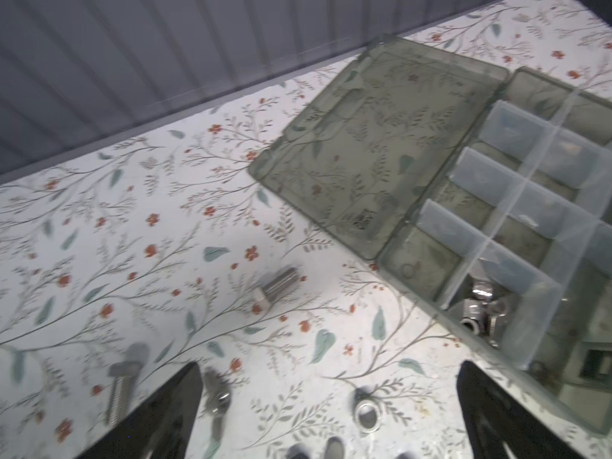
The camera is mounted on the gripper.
In this image, the silver nut at (367,415) sits on the gripper's right.
Along the tool axis, the silver nut at (367,415) sits beyond the tool tip by 2.9 inches.
